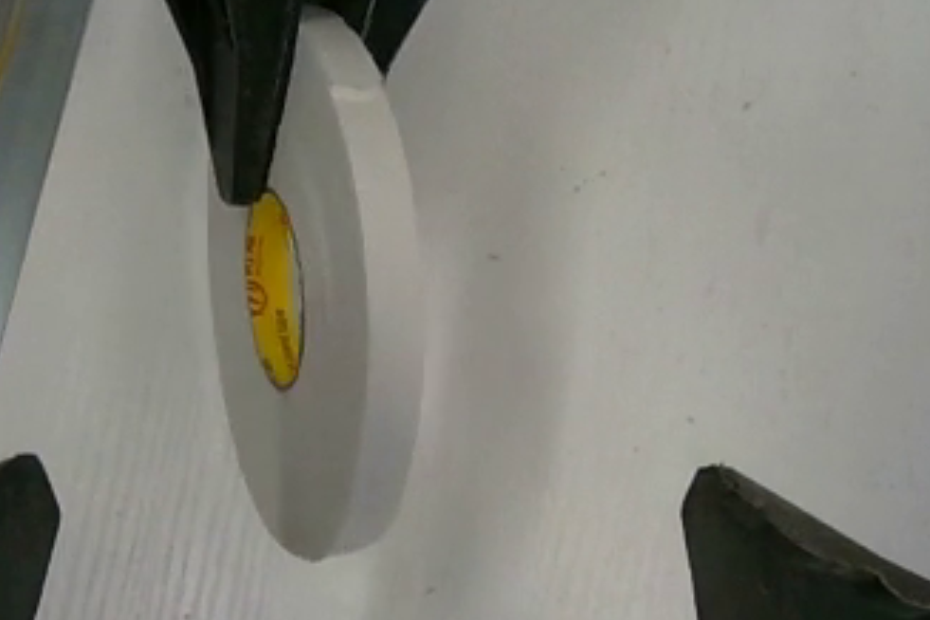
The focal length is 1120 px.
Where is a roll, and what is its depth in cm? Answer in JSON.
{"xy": [314, 268], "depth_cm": 20.1}
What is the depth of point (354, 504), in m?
0.196
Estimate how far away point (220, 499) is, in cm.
30.8
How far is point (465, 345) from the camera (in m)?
0.317
